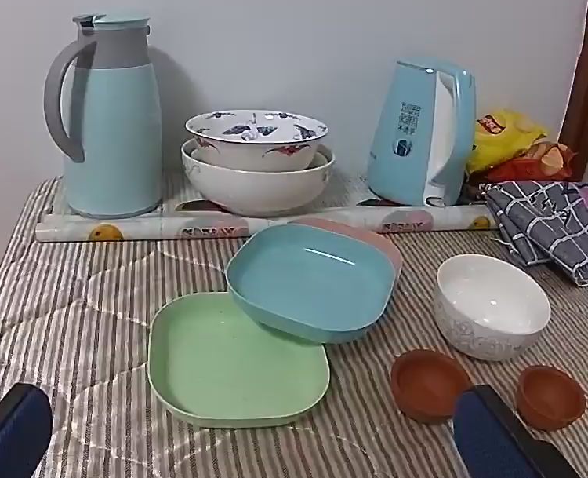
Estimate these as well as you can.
Which is nearer in depth, the spot at column 459, row 210 or the spot at column 540, row 340? Tell me briefly. The spot at column 540, row 340, I think.
Which is the more faraway one, the spot at column 433, row 434 or the spot at column 344, row 195? Tell me briefly. Looks like the spot at column 344, row 195.
How far would I have to move to get from the spot at column 344, row 195 to the spot at column 433, row 434 in a straight line? Give it in cm. Answer in a sentence. I get 40.8 cm.
Need the closer of the spot at column 539, row 419 and the spot at column 196, row 16 to the camera. Tell me briefly. Going with the spot at column 539, row 419.
From this vantage point, how far off is the spot at column 579, row 0? Give it in cm. Tell me briefly. 73.7 cm.
